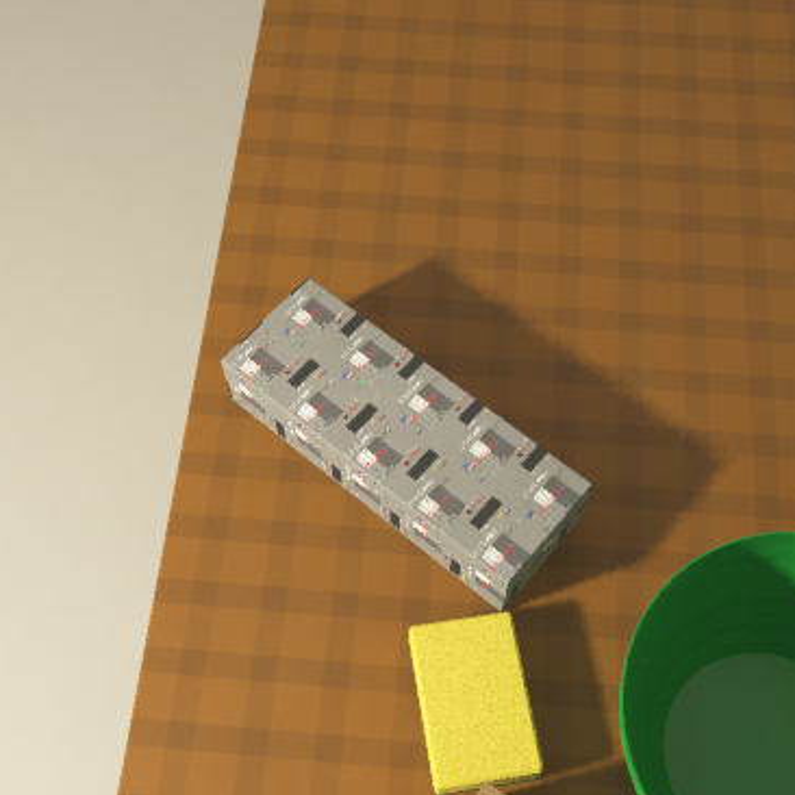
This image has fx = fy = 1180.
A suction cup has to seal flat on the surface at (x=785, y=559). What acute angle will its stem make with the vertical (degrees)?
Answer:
75 degrees
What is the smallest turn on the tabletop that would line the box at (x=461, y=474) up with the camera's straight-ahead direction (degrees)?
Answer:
49 degrees
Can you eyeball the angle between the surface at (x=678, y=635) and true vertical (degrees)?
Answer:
27 degrees
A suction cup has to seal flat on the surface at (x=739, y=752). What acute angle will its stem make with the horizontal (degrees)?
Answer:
90 degrees
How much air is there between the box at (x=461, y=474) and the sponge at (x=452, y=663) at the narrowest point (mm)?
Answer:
8 mm
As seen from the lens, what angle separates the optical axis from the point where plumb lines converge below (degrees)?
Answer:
28 degrees
